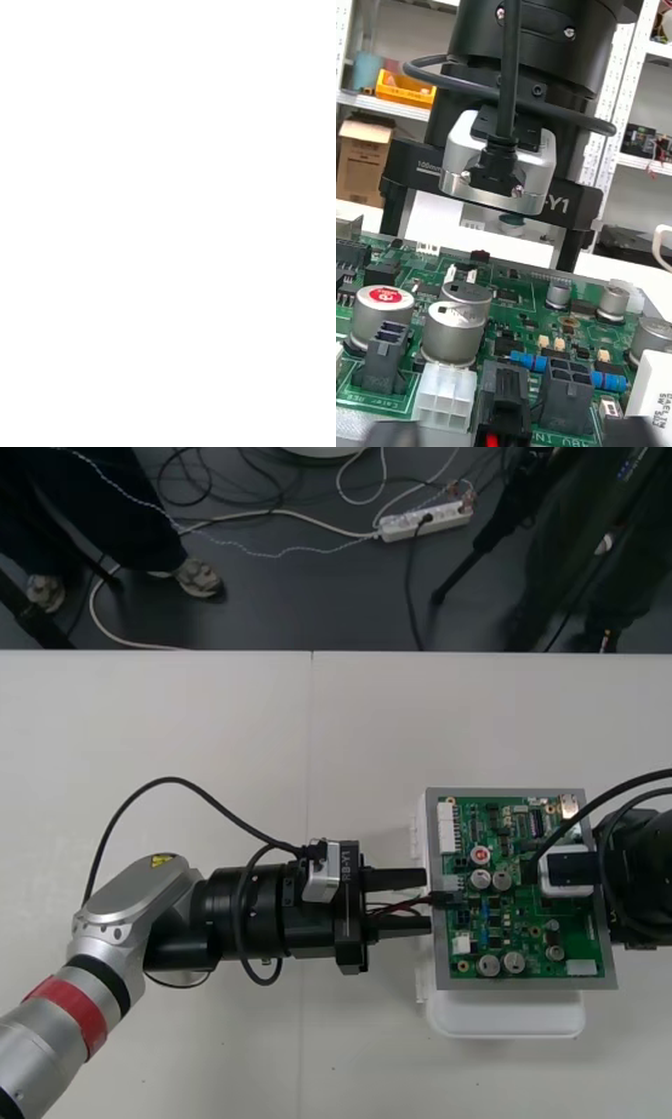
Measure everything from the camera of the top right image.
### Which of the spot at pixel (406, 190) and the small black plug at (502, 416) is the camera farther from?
The spot at pixel (406, 190) is more distant.

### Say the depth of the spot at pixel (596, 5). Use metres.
Looks like 0.234 m.

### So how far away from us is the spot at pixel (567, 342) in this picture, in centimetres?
That's 18.7 cm.

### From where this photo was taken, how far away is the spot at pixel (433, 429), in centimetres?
About 12.3 cm from the camera.

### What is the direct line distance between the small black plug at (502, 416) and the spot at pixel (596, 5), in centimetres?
Best guess: 20.1 cm.

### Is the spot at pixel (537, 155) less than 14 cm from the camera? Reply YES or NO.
NO

